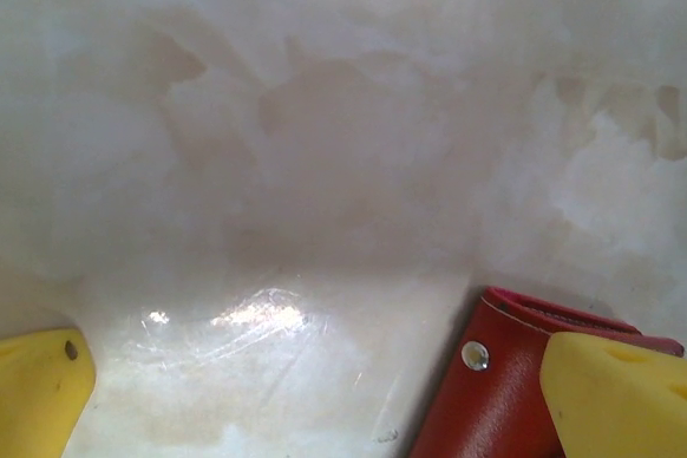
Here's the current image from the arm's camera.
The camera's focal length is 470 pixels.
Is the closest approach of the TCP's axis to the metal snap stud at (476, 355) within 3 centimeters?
no
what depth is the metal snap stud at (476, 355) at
12 centimeters
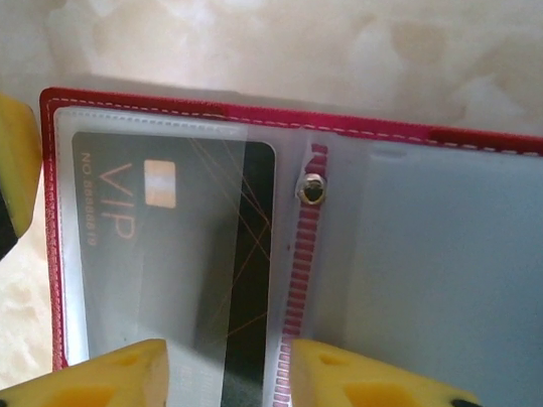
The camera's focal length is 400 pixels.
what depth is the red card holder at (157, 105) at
10 centimeters
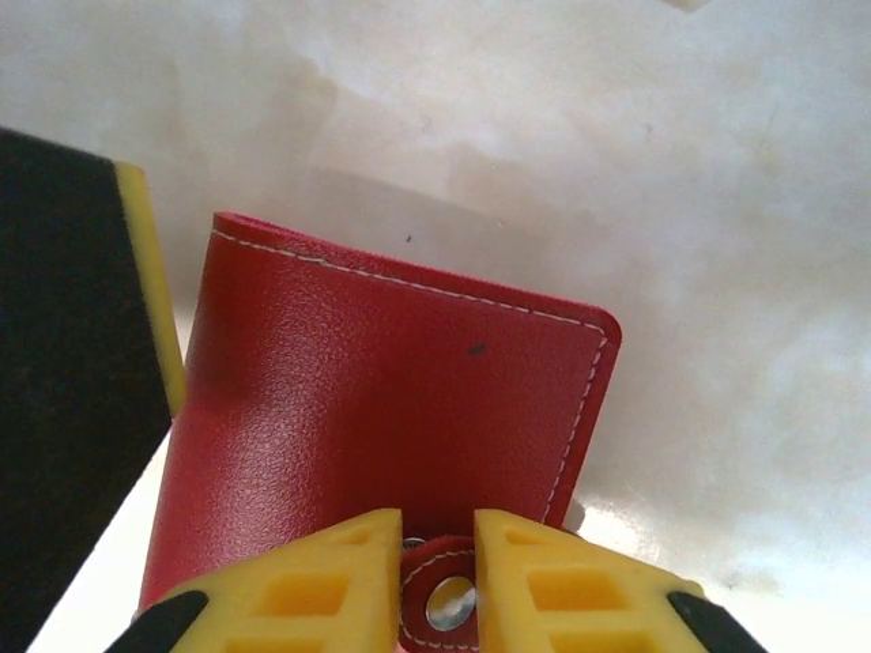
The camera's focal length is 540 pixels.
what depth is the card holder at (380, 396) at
9 centimeters
